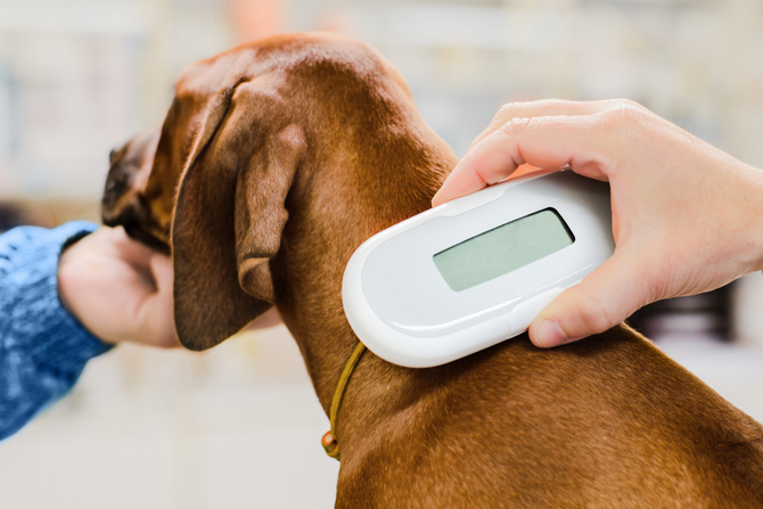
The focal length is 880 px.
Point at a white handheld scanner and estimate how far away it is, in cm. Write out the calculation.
Location: (476, 268)
Opposite edges: (351, 325), (608, 204)
Size in pixels = sqrt((608 - 351)^2 + (325 - 204)^2) = 284 px
Real size ≈ 13.5 cm
Depth = focal length * real size / size in pixels = 880 * 13.5 / 284 = 41.8 cm
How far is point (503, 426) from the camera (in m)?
0.41
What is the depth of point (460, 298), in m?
0.41
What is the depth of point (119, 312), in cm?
59.6
